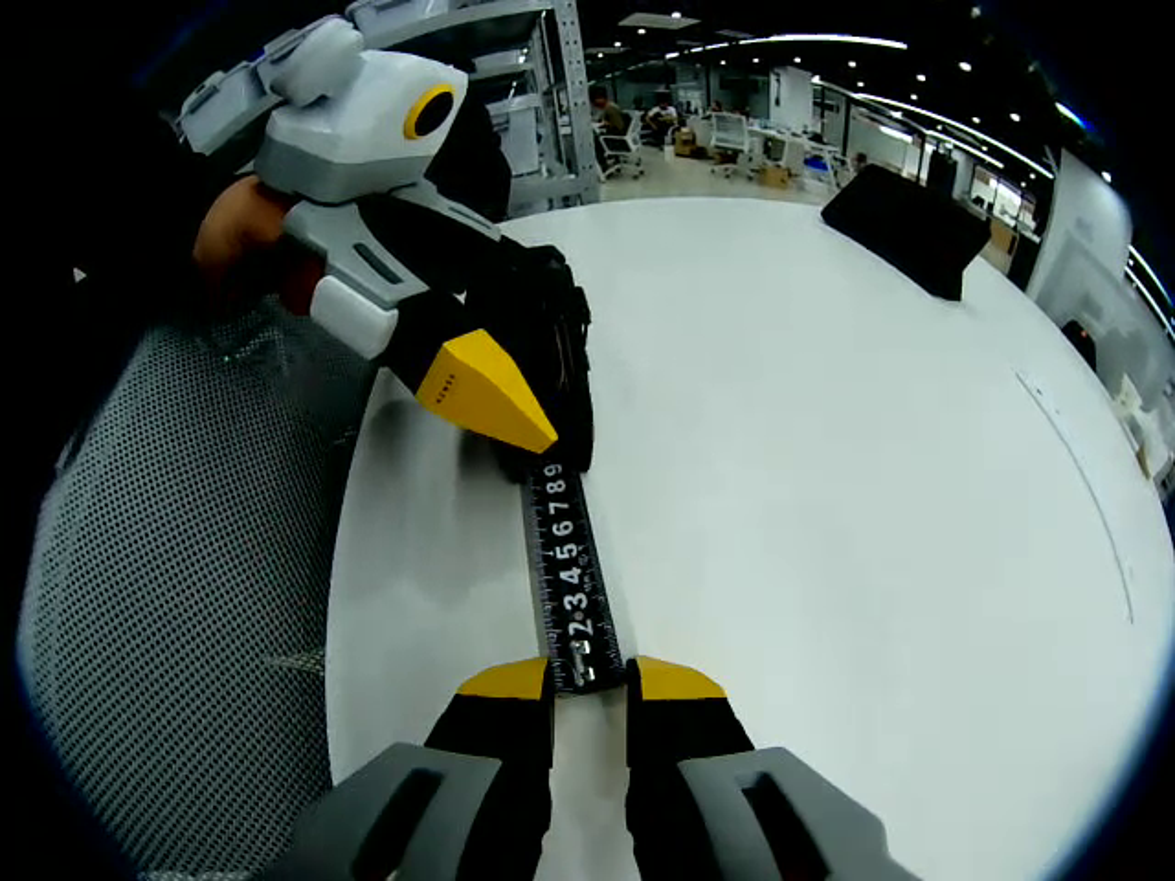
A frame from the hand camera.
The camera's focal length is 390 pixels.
Operator: The tape measure width (cm)?
Robot: Approx. 2.4 cm
Operator: Camera distance of the tape measure (cm)?
Robot: Approx. 10.5 cm
